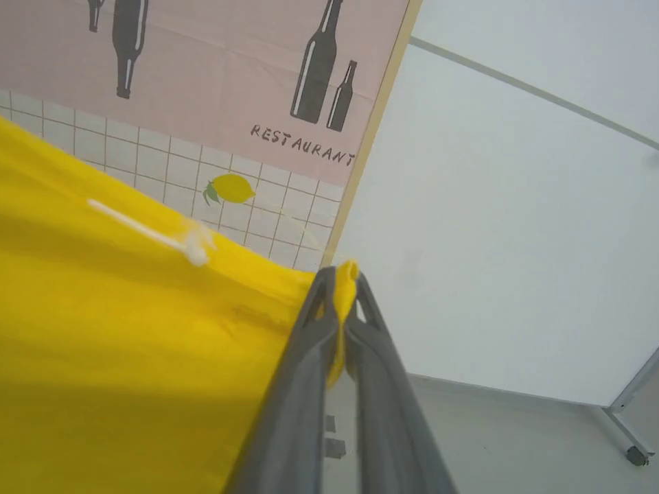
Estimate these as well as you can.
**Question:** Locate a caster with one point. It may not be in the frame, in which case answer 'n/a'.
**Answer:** (636, 457)

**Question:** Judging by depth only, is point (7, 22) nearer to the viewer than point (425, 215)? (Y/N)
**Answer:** Y

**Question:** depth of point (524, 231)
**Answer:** It's roughly 831 millimeters from the lens.

